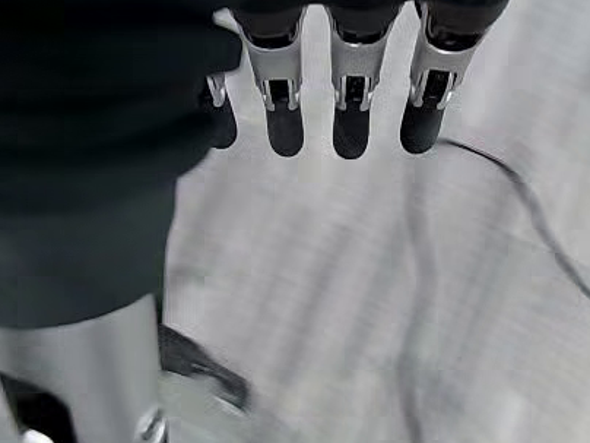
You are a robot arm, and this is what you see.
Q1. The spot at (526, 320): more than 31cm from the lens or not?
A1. Yes.

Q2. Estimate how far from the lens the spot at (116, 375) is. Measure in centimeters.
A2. 6.7cm.

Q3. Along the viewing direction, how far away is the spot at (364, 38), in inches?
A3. 6.4in.

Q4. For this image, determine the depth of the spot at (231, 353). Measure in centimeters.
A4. 59.5cm.

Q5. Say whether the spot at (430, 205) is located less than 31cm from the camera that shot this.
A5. No.

